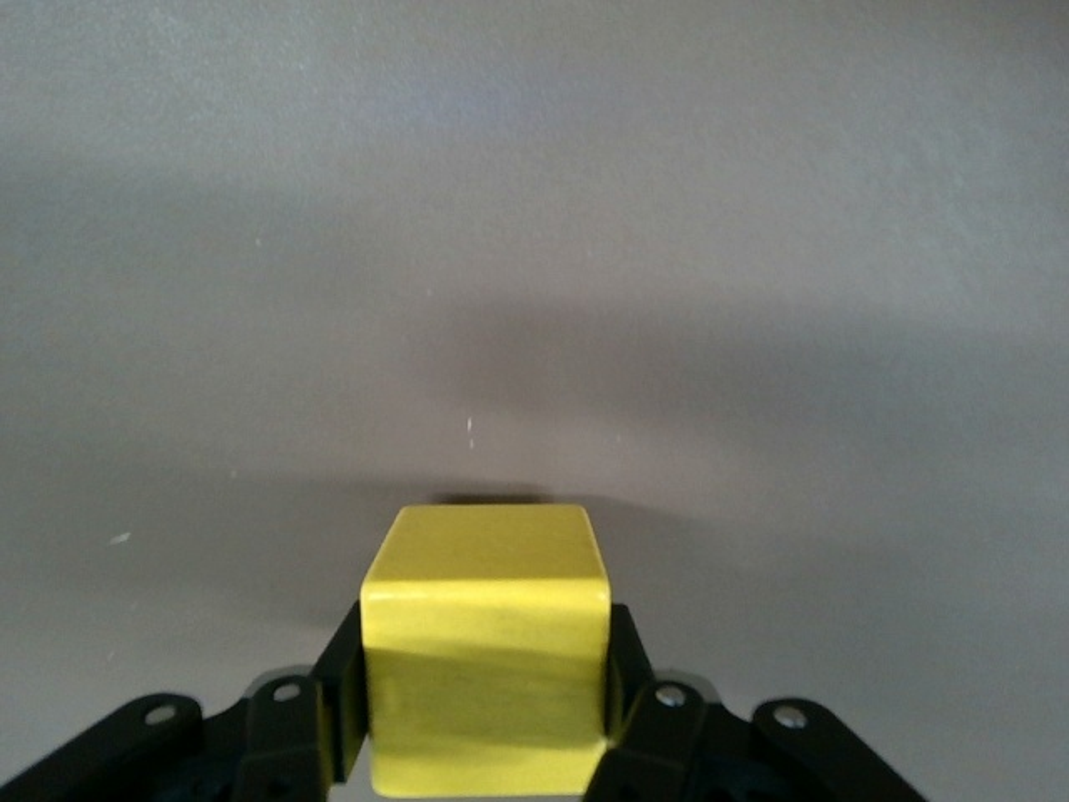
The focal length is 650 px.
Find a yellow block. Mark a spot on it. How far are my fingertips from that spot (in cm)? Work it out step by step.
Where the fingertips would meet: pixel (496, 639), depth ≈ 16.4 cm
Yellow block: pixel (485, 597), depth ≈ 12.7 cm
Forward = object depth - fingertip depth = 12.7 - 16.4 = -3.7 cm
Right of the fingertips ≈ 0.0 cm
Down from the fingertips ≈ -2.2 cm
Distance = sqrt(forward^2 + right^2 + down^2) = sqrt((-3.7)^2 + 0.0^2 + (-2.2)^2) = 4.3 cm
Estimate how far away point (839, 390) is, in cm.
18.1
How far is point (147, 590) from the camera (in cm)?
19.7
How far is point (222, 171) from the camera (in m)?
0.163
